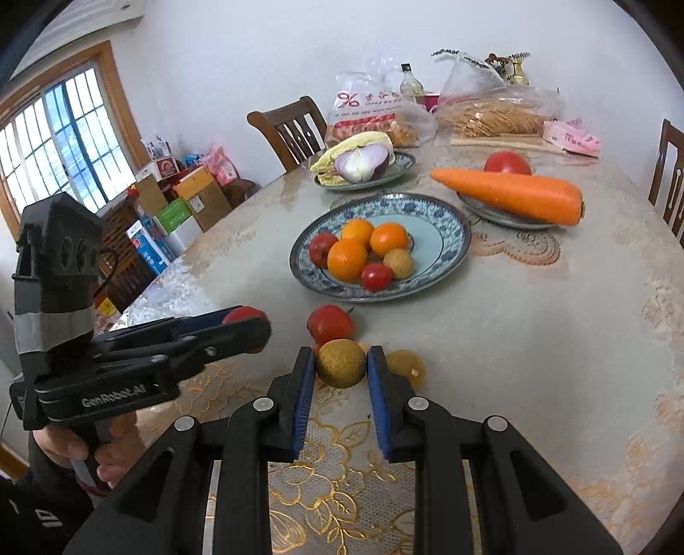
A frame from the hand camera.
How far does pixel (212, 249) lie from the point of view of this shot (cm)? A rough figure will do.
38
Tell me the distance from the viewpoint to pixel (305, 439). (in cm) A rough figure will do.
14
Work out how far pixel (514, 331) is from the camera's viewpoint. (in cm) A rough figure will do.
15
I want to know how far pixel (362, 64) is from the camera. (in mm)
872
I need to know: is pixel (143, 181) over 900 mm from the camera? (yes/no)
Yes
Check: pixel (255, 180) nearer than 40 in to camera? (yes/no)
No
